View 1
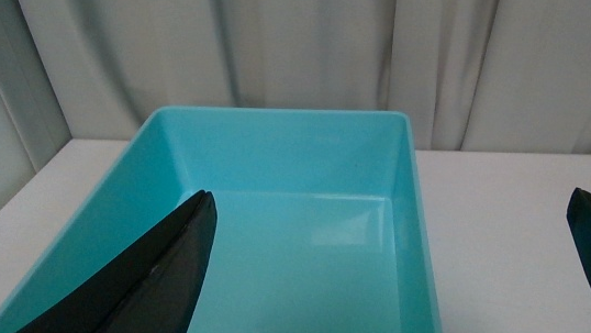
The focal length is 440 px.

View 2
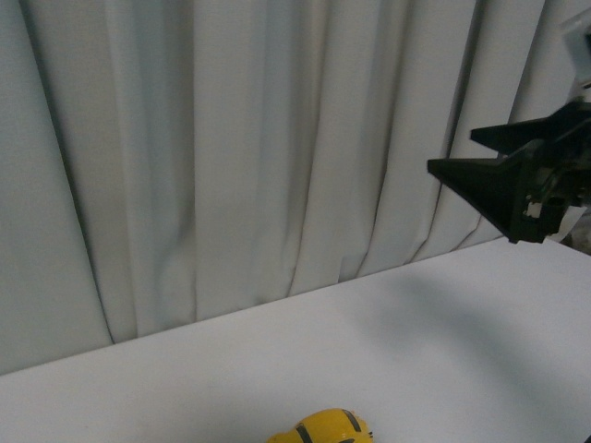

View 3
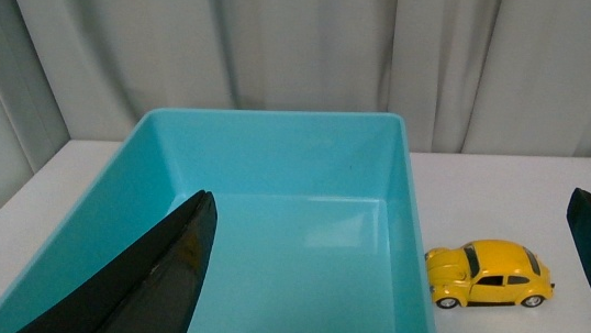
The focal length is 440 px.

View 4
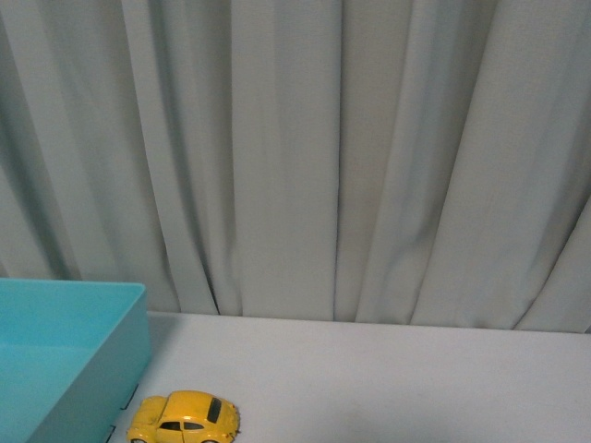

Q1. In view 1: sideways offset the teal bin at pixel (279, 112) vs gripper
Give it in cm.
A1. Left: 7.0 centimetres.

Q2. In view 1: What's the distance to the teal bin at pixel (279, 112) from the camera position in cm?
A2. Roughly 40.8 centimetres.

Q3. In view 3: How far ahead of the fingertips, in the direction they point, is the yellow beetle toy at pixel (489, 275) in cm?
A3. Roughly 14.7 centimetres.

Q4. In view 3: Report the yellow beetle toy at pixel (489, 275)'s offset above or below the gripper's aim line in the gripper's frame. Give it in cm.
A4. Down: 21.4 centimetres.

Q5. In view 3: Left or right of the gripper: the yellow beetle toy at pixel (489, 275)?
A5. Right.

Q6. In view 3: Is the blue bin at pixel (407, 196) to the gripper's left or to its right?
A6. Right.

